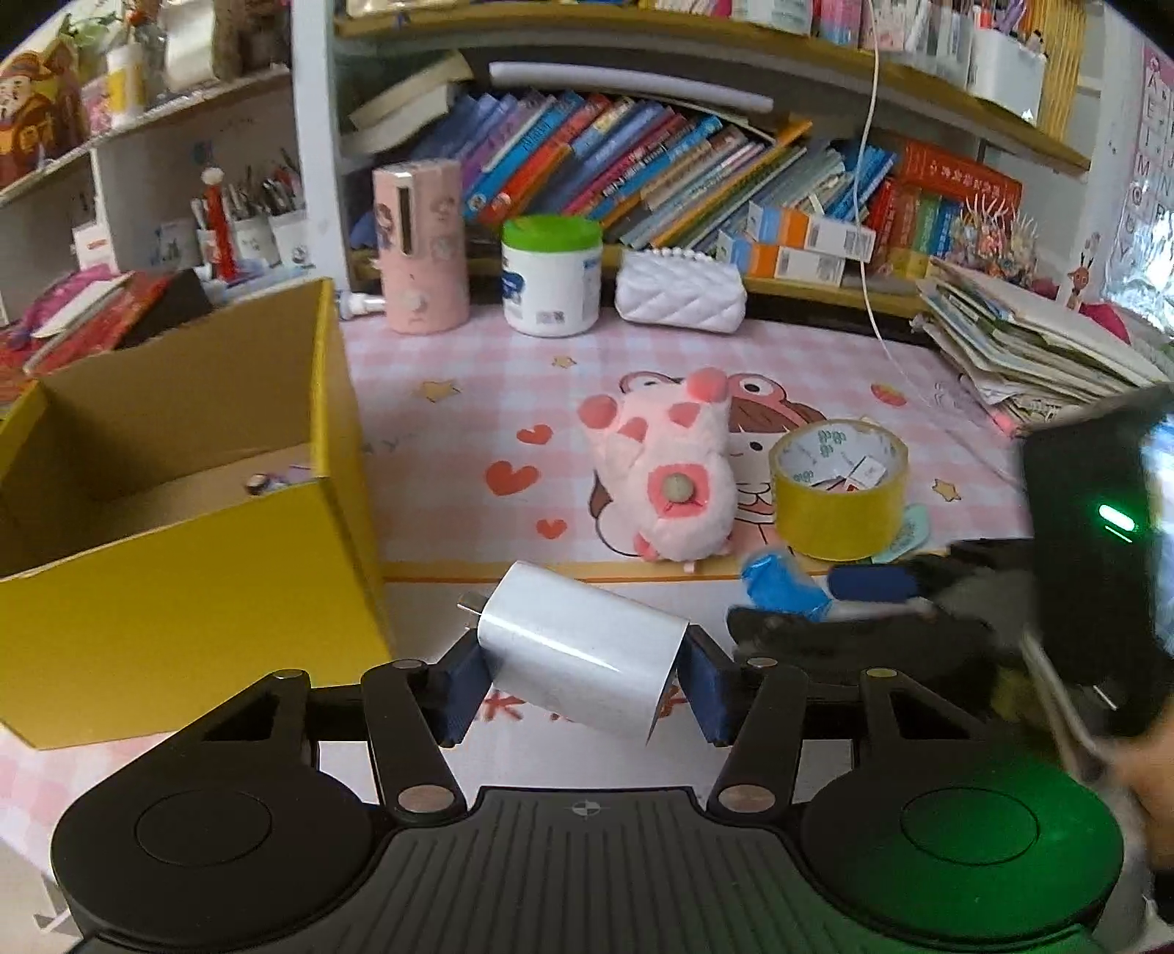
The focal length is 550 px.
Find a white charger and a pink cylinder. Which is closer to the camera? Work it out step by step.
White charger: pixel (580, 661), depth ≈ 12.6 cm
Pink cylinder: pixel (423, 246), depth ≈ 44.2 cm
Comparison: 12.6 < 44.2
Answer: white charger
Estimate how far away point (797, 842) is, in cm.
5.2
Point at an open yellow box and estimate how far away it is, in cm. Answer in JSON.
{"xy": [184, 588], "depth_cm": 15.2}
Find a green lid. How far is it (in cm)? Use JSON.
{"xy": [552, 235], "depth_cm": 44.4}
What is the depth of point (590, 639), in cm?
12.9
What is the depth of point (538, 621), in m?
0.132
